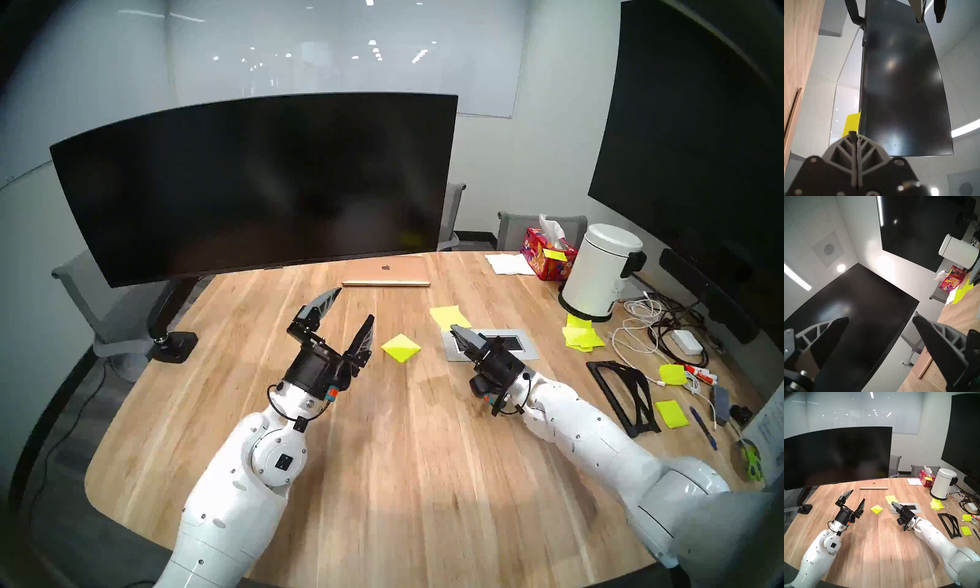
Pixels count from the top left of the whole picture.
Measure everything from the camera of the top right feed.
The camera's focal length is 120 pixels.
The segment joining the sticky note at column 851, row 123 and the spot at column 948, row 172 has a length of 246.0 cm.
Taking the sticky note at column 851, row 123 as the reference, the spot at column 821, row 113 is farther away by 227.8 cm.
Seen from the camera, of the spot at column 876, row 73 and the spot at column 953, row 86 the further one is the spot at column 953, row 86.
